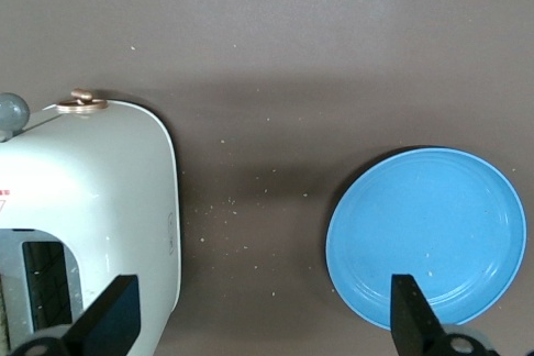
how far away is the toaster from the camera in this shot
Tell me briefly.

Close to 9.9in.

What is the fingertip distance to the blue plate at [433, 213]? Answer in a sentence.

The fingertips are 12.1in from the blue plate.

Move the end effector until it points at the toaster — how far in each direction, sideways and vertical? Answer in a sentence.

Adjust 5.0in left and 0.6in up.

